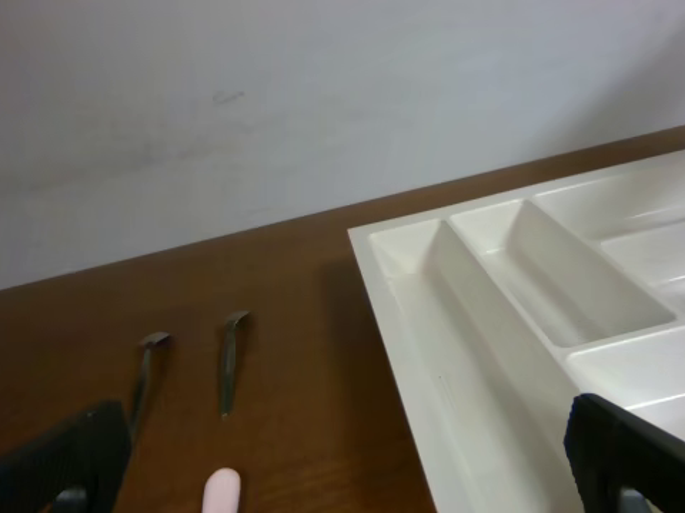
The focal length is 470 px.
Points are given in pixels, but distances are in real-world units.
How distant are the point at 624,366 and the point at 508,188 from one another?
34.7cm

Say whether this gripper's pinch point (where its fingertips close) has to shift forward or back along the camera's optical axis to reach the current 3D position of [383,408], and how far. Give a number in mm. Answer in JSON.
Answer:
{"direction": "forward", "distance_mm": 220}

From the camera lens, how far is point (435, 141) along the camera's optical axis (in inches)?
24.14

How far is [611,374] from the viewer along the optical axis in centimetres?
26.7

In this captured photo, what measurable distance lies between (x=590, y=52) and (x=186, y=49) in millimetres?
504

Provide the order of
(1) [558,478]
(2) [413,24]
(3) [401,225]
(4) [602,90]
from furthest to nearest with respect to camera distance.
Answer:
(4) [602,90]
(2) [413,24]
(3) [401,225]
(1) [558,478]

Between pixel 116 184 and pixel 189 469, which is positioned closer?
pixel 189 469

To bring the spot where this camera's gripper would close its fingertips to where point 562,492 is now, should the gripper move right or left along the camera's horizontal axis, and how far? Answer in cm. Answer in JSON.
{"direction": "right", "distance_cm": 11.9}

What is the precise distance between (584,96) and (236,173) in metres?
0.47

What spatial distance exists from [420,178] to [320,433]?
41.3cm

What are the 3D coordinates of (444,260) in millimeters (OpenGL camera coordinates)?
(97, -3, -437)

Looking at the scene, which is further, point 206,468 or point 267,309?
point 267,309

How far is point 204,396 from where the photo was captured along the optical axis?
14.14 inches

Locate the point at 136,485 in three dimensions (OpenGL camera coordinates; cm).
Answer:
(-13.4, -14.9, -30.1)

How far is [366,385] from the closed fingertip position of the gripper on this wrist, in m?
0.25

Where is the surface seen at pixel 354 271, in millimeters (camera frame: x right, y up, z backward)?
(13, -15, -475)

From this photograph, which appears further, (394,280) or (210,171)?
(210,171)

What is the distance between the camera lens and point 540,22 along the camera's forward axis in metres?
0.57

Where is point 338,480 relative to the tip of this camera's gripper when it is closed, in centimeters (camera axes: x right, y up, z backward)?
(-0.3, -10.0, -18.0)

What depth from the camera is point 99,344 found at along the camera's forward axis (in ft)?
1.48

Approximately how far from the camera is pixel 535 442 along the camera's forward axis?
277 mm

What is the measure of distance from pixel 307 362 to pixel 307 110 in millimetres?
334

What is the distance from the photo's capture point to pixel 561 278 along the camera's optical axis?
1.276ft

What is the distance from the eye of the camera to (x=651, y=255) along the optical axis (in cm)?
36.0

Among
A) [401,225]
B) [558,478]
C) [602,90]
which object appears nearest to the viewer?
[558,478]

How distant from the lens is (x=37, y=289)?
1.924 feet

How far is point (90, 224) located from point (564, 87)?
2.103ft
